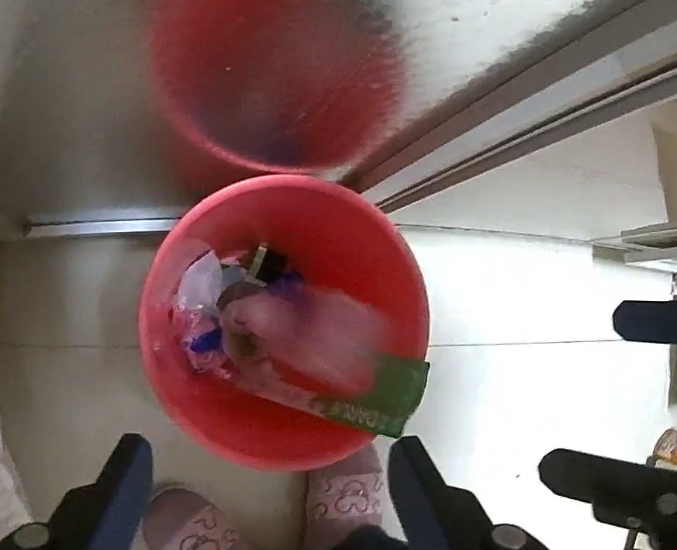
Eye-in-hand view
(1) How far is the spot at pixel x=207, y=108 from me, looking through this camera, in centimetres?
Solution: 21.4 cm or so.
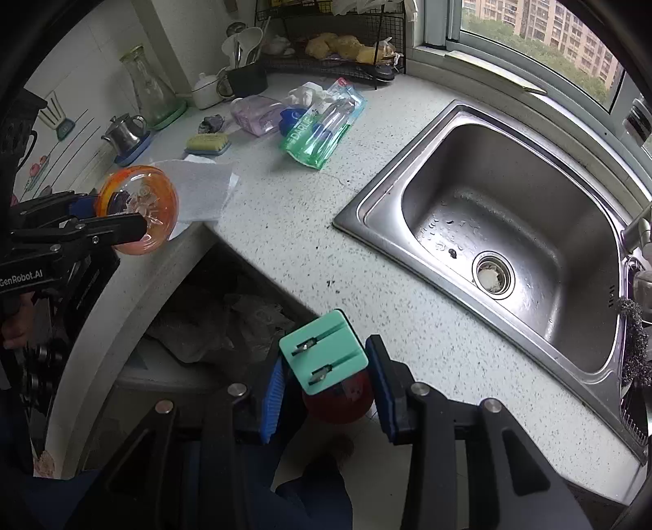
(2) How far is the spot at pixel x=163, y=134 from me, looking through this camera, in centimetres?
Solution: 44.8 cm or so.
